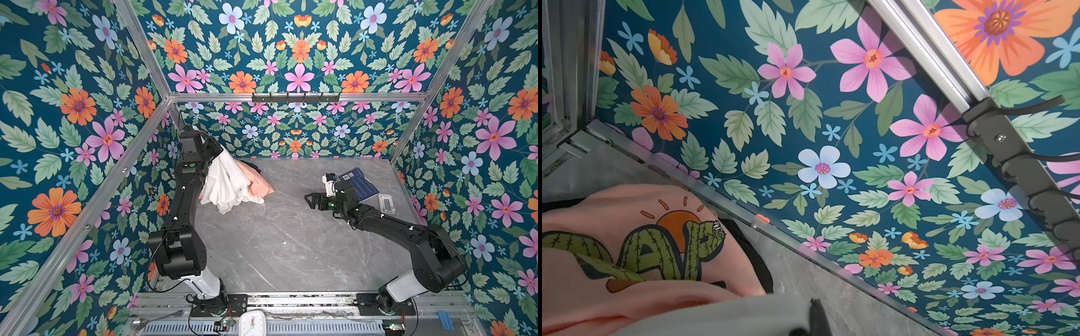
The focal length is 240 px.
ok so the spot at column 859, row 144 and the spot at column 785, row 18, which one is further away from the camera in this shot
The spot at column 859, row 144
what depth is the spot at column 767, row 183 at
About 44.2cm
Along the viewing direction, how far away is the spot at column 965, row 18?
About 23.9cm
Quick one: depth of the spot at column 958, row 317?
About 67.3cm
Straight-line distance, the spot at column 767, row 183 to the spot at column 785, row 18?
About 25.2cm
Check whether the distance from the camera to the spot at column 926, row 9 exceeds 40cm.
No
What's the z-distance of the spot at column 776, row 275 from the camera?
About 45.4cm
